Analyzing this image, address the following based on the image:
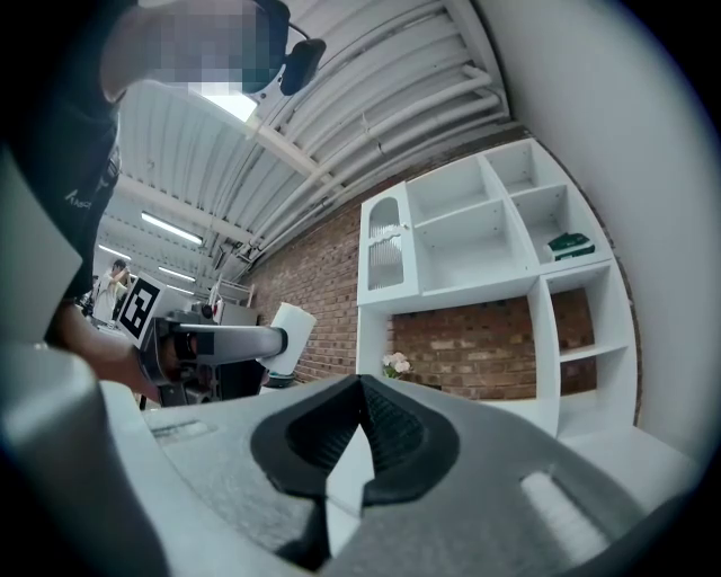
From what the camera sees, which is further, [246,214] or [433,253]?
[246,214]

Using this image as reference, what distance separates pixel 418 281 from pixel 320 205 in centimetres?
165.0

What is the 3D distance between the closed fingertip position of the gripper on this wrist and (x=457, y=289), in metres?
0.572

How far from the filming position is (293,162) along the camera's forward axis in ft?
4.920

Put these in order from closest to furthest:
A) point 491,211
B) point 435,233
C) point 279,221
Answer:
1. point 491,211
2. point 435,233
3. point 279,221

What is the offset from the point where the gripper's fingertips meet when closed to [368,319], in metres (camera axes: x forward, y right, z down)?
(0.745, 0.049, 0.105)

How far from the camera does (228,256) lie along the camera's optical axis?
3166 mm

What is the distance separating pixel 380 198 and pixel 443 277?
58.3 cm

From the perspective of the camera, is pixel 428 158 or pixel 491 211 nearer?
pixel 491 211

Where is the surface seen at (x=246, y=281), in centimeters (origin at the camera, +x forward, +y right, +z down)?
(360.5, -272.6, -17.2)

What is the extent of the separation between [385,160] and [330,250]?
102.2 centimetres

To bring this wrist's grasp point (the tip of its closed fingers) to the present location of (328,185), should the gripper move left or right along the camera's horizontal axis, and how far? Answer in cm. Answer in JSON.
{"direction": "left", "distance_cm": 32.3}

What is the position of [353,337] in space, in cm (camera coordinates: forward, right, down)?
(120.2, -5.4, 35.7)

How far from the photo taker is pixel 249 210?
2.360 m

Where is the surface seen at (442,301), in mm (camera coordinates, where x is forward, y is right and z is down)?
(695, 354, 57)

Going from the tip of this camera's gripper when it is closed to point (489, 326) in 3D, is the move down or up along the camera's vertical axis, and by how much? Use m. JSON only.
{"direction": "down", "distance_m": 0.130}

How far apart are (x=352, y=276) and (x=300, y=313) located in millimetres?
1233

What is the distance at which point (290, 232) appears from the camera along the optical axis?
2368mm

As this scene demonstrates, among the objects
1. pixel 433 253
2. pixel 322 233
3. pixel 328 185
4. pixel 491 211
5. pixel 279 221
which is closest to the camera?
pixel 491 211

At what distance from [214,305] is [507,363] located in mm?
3333

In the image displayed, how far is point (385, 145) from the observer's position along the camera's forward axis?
1.168 metres

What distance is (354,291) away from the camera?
1.326m

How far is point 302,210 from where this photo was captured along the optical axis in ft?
6.178

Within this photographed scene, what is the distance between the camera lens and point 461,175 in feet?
2.454

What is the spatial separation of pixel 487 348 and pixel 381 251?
27.59 inches

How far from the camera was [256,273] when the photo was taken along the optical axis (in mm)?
3194

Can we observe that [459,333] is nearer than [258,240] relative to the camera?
Yes
